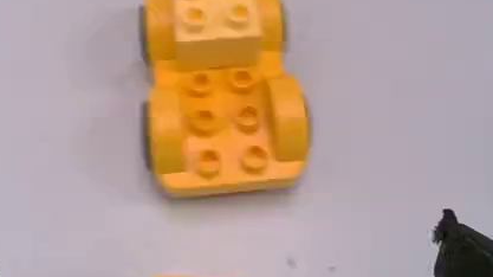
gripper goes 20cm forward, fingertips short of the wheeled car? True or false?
false
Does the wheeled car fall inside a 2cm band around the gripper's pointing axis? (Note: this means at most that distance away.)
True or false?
true
